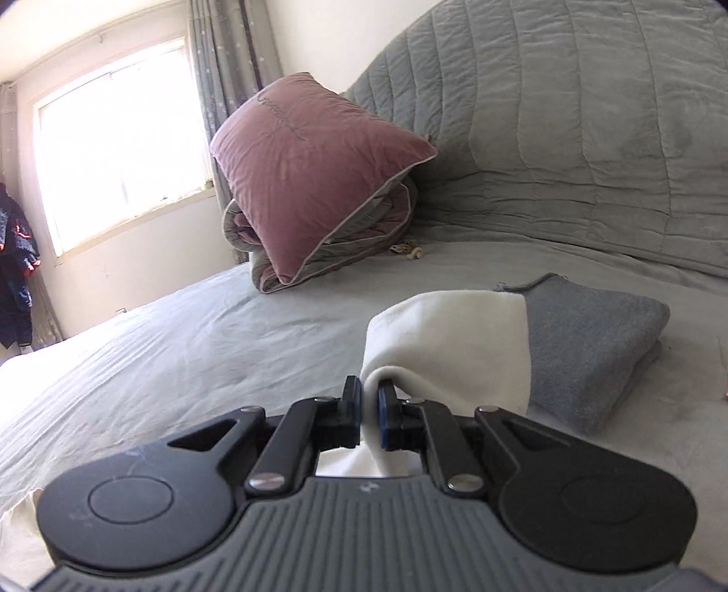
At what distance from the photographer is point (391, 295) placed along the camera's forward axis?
48.0 centimetres

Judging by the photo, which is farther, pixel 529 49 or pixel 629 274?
pixel 529 49

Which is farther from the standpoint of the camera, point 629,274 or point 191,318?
point 191,318

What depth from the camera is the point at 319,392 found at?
0.315 meters

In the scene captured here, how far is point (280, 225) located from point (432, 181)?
1.414 feet

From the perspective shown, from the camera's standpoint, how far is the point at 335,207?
659mm

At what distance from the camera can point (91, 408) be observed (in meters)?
0.391

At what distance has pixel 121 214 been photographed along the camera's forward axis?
1982 mm

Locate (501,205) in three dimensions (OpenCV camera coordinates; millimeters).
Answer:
(282, -204, 652)

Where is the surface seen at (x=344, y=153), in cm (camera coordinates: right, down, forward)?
(-4.3, -28.4, 60.5)

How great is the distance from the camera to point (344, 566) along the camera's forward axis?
3.8 cm

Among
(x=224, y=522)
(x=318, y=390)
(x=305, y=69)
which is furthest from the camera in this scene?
(x=305, y=69)

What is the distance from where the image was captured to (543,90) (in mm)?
451

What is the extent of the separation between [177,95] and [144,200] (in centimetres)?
85.6

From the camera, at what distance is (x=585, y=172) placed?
0.453 meters

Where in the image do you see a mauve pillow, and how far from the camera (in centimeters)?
(310, 173), 62.3 centimeters

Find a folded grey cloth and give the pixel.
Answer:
(591, 346)

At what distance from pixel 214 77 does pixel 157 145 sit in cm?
67.9

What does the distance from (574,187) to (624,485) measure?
58.4 cm
